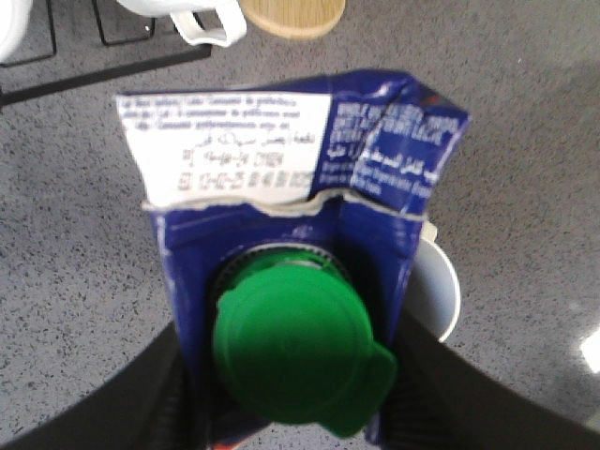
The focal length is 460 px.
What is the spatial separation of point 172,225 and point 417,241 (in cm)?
4.4

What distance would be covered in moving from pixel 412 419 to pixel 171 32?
42.5 cm

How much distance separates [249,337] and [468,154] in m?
0.460

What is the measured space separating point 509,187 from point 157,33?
386mm

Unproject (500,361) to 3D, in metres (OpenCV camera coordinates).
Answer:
(0.182, 0.143, 0.422)

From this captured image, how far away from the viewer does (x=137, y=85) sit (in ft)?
1.347

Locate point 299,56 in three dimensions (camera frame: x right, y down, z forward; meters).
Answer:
(-0.001, -0.154, 0.480)

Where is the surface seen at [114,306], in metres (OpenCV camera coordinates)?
(-0.140, 0.077, 0.349)

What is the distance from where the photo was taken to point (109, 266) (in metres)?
0.357

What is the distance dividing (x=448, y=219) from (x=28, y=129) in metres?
0.383

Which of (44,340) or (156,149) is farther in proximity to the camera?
(44,340)

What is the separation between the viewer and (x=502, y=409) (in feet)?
0.228

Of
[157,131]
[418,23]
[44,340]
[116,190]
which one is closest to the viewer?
[157,131]

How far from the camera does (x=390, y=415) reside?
0.094 meters

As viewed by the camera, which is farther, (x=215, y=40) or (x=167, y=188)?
(x=215, y=40)

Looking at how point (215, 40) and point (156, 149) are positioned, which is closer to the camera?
point (156, 149)

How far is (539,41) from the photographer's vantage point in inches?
22.83

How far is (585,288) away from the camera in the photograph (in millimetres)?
470

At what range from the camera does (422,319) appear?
346 mm

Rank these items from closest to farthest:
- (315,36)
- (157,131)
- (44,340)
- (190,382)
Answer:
(157,131)
(190,382)
(44,340)
(315,36)

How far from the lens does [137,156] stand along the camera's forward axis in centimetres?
7.2

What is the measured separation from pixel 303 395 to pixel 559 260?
0.475 m

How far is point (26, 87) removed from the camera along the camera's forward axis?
1.219ft
